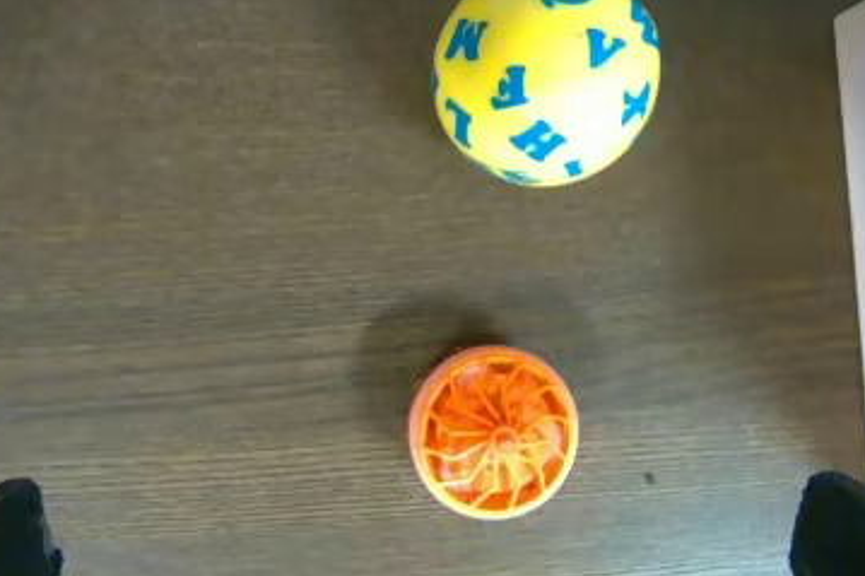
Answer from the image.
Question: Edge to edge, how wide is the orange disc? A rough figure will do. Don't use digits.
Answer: fifty millimetres

